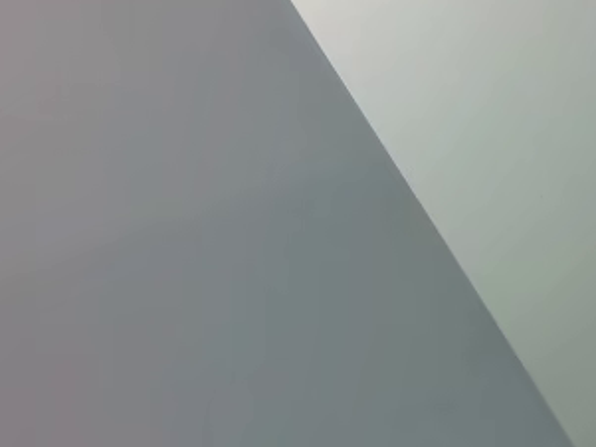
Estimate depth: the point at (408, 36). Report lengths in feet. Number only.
7.4
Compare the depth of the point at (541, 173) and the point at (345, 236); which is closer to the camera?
point at (345, 236)
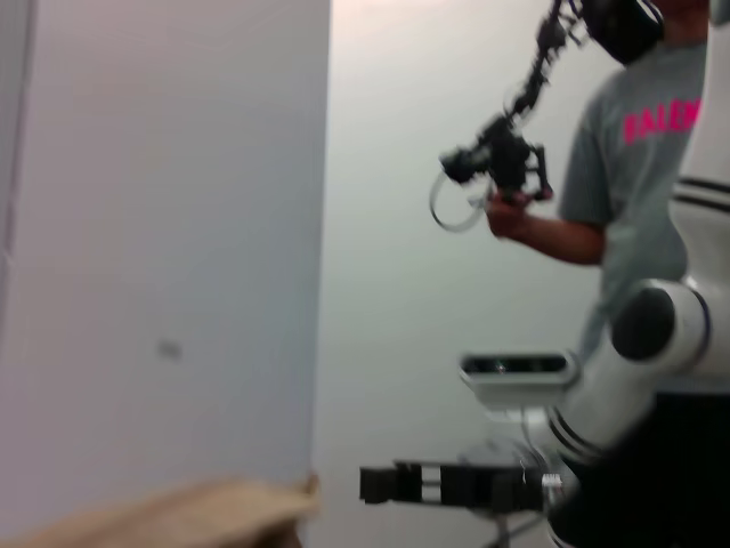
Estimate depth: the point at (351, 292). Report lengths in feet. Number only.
7.0
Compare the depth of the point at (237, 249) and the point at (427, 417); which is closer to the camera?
point at (237, 249)
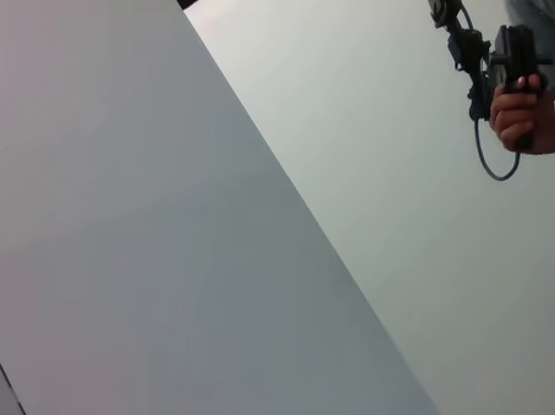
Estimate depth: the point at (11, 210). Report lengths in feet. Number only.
3.2
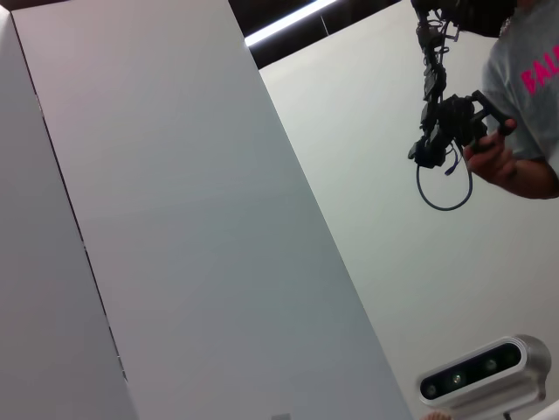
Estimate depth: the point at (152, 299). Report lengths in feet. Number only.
3.1
